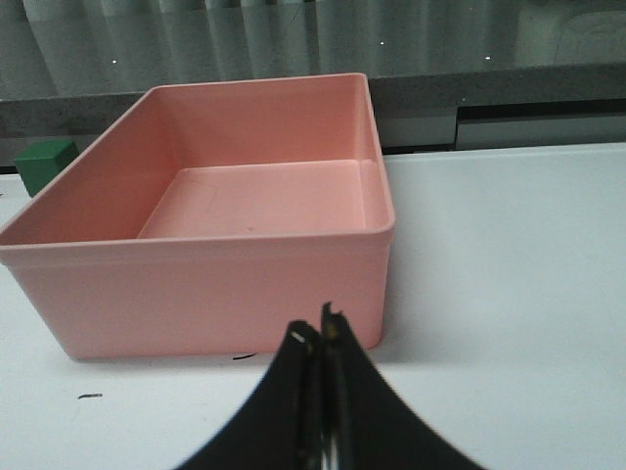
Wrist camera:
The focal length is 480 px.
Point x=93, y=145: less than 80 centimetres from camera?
Yes
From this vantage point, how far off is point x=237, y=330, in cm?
Approximately 31.3 centimetres
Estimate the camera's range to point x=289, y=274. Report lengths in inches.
Approximately 11.2 inches
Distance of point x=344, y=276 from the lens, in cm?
Approximately 28.4 centimetres
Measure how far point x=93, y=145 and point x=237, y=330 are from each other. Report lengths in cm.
Approximately 21.2 centimetres
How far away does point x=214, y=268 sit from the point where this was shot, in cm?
Approximately 28.3 centimetres
